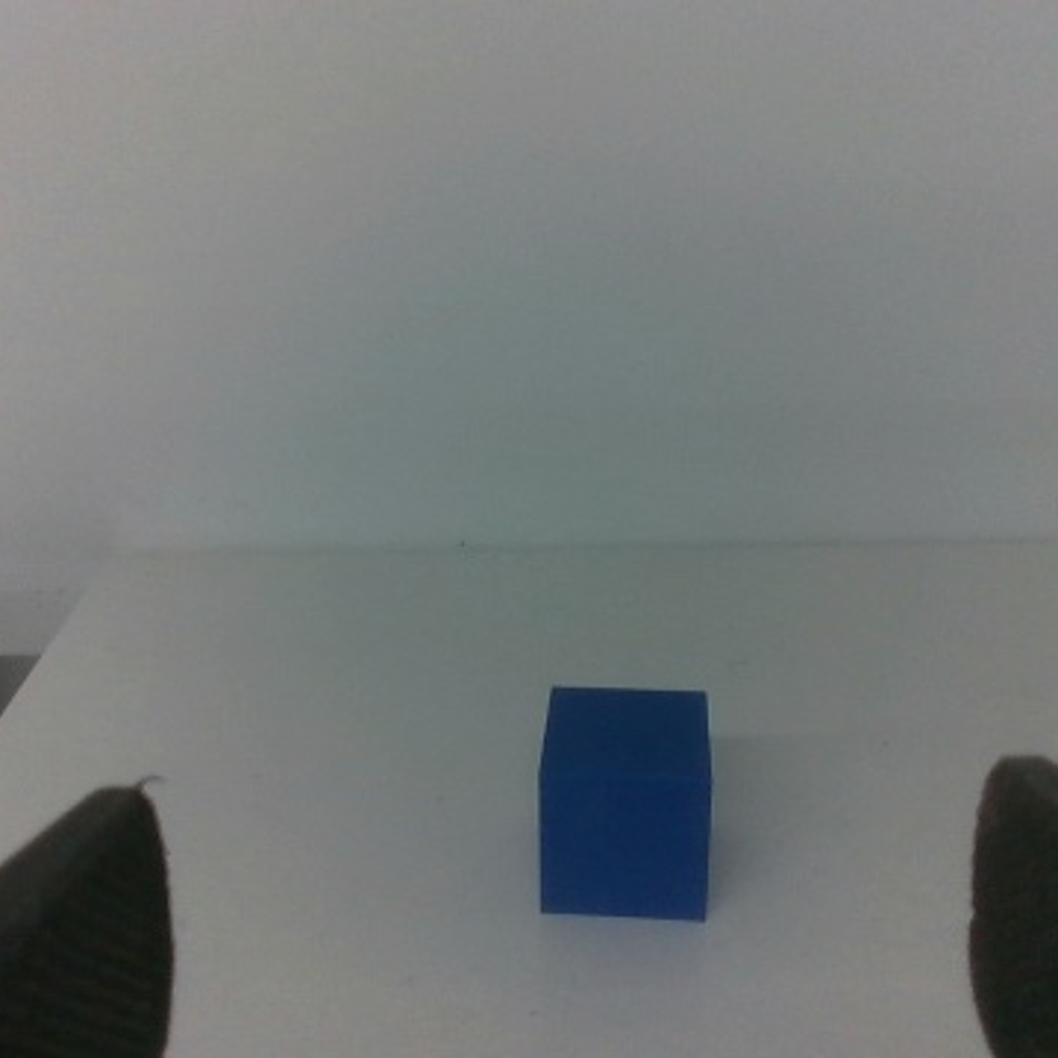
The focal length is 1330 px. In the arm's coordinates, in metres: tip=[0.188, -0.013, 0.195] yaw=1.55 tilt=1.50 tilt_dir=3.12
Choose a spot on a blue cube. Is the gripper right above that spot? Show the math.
Blue cube: at (627, 736)
Spot straight below the gripper: below the image
Error right in the image ≈ 0.030 m
Error up in the image ≈ 0.241 m
Image right, in the arm's axes = (cos(yaw), sin(yaw)) = (cos(1.55), sin(1.55)) = (0.021, 1.000)
Image up, in the arm's axes = (-sin(yaw), cos(yaw)) = (-1.000, 0.021)
Move = error right · image right + error up · image up = 0.030 · (0.021, 1.000) + 0.241 · (-1.000, 0.021) = (-0.240, 0.035) m
New position = tip + move = (0.188, -0.013) + (-0.240, 0.035) = (-0.052, 0.022) m
Distance to move = √((-0.240)² + 0.035²) = 0.243 m
Lined up (within 0.02 m)? 0.243 ≥ 0.02, so no
